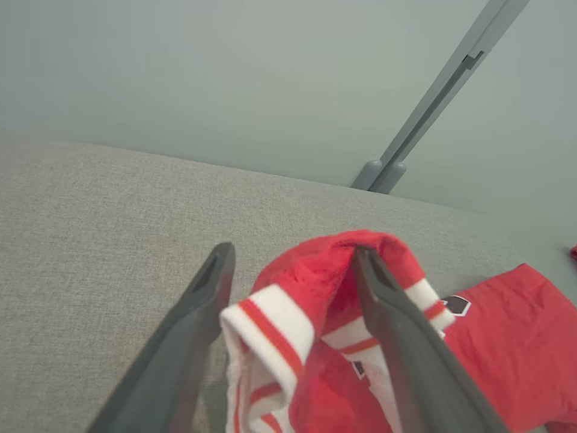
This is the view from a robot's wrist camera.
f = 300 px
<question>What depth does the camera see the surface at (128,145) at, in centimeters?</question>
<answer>58.2 centimeters.</answer>
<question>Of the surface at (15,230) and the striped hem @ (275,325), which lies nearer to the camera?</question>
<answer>The striped hem @ (275,325).</answer>
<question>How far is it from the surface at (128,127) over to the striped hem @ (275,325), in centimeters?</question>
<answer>58.6 centimeters.</answer>
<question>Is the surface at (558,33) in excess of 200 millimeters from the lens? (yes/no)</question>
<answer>Yes.</answer>
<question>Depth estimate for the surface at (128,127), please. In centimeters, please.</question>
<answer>55.1 centimeters.</answer>
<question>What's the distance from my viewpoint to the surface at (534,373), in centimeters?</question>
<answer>20.3 centimeters.</answer>
